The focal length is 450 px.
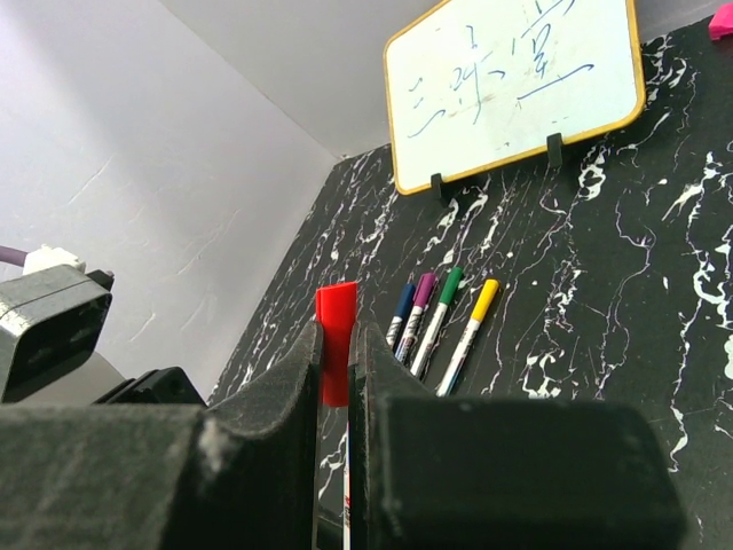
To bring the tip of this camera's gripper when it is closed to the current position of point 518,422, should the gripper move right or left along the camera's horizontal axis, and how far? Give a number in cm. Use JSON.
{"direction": "right", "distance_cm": 1.9}

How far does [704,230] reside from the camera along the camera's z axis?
1.016 ft

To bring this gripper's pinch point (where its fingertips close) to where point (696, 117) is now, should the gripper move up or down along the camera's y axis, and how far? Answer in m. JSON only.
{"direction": "up", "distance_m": 0.149}

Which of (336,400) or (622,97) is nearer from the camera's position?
(336,400)

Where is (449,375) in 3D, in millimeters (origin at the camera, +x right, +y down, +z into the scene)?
(72, 84, 394)

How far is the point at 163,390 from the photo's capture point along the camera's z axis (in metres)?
0.198

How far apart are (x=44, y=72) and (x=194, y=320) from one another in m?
0.426

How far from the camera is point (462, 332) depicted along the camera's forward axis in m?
0.421

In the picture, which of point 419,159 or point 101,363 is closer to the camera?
point 101,363

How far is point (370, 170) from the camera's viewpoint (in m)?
0.775

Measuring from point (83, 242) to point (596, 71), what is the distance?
70.2 centimetres

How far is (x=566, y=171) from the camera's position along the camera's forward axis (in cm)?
43.6

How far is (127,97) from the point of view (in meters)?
0.712

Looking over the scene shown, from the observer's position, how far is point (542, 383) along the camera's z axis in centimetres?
33.6

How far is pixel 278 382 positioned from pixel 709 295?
12.09 inches

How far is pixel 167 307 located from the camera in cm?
74.2

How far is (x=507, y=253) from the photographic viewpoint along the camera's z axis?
0.434m

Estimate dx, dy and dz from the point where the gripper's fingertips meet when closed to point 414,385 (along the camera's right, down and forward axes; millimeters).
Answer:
(17, 4, -60)

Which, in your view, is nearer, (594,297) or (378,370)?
(378,370)

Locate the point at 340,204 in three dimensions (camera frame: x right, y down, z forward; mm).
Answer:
(-46, -130, 789)

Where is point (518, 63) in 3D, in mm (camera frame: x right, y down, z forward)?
(154, -220, 456)

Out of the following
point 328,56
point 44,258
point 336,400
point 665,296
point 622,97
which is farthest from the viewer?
point 328,56

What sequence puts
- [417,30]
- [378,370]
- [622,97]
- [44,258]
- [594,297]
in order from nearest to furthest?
[378,370] → [44,258] → [594,297] → [622,97] → [417,30]

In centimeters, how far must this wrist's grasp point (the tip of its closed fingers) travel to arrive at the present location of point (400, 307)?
34.7

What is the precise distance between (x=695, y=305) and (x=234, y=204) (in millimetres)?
708

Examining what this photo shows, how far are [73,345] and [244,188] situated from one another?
2.233ft

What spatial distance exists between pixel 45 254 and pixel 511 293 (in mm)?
343
